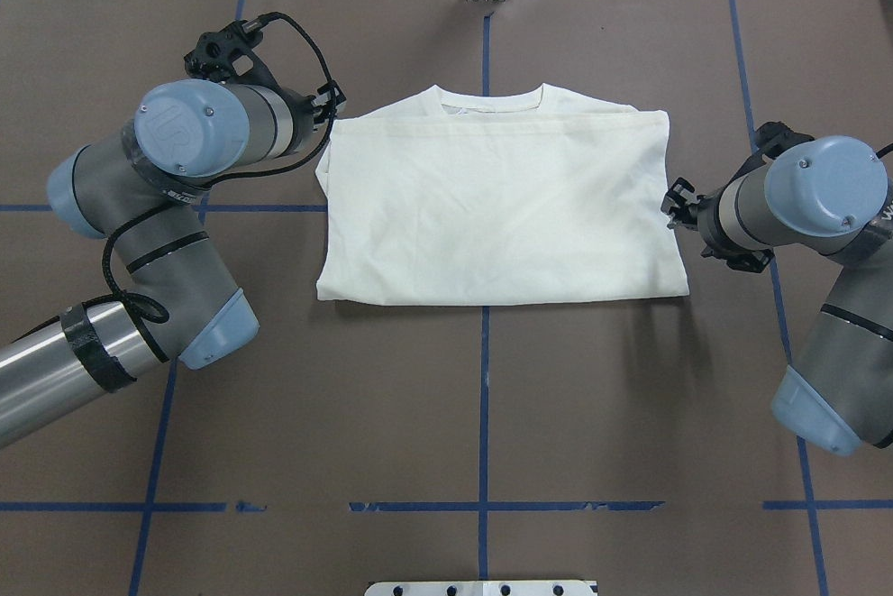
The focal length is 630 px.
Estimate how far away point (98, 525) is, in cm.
74.0
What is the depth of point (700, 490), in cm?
76.7
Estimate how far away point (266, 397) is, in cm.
80.0
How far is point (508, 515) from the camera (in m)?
0.76
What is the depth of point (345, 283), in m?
0.81
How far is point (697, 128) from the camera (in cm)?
95.1
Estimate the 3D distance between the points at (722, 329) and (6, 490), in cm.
91.4
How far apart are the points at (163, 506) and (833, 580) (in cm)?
79.6
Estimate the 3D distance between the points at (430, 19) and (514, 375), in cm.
60.0
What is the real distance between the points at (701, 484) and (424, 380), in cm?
36.7
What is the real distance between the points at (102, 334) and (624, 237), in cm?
61.4
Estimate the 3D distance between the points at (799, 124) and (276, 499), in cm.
90.1
